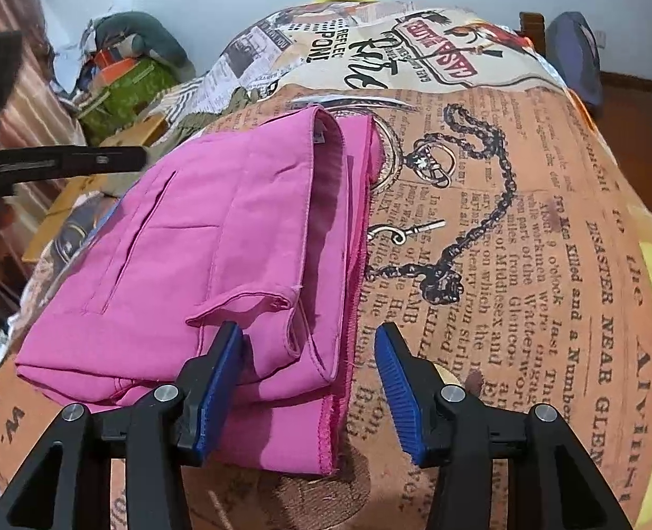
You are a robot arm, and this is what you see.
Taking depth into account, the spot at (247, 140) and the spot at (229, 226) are 0.08 m apart.
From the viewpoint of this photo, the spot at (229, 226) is 0.15 m away.
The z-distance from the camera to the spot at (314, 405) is 0.11 m.
